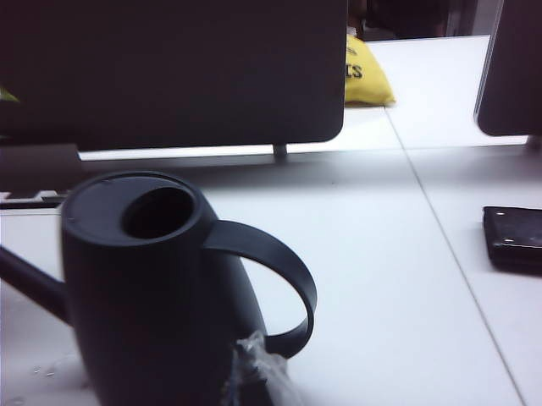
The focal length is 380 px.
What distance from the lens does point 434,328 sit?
0.351 meters

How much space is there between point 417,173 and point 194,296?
43.3 centimetres

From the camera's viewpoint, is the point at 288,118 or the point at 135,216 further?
the point at 288,118

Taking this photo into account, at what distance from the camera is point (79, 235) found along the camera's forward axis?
21.6 centimetres

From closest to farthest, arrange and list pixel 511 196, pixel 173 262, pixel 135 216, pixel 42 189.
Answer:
pixel 173 262 → pixel 135 216 → pixel 511 196 → pixel 42 189

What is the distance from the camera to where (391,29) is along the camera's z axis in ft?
9.562

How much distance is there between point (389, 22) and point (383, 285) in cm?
295.3

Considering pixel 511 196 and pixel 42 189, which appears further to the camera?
pixel 42 189

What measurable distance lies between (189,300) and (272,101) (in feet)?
1.335

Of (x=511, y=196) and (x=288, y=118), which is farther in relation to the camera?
(x=288, y=118)

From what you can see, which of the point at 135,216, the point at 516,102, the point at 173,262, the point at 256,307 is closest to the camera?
the point at 173,262

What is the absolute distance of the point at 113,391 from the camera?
263 mm

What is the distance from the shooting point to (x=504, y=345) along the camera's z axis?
1.087 ft

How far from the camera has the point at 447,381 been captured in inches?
12.19

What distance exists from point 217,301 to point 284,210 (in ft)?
0.919

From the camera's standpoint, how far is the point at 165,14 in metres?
0.514

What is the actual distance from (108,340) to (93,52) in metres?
0.453

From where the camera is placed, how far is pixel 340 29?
0.515 meters

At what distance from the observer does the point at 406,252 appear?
1.423 ft

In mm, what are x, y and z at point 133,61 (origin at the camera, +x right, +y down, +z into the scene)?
(-202, -200, 550)

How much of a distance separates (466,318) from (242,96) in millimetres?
410

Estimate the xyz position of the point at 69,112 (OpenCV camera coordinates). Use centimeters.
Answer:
(-32.0, -13.8, 60.0)

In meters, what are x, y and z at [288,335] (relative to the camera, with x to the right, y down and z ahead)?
(0.010, 0.103, 0.298)
